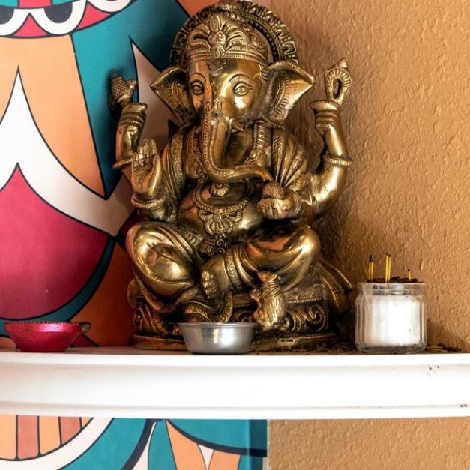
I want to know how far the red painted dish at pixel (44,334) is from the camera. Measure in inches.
61.7 in

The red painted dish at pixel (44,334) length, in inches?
2.6 in

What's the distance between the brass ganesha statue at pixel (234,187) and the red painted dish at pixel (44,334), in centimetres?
20.4 cm

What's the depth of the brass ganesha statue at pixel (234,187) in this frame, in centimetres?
162.2 cm

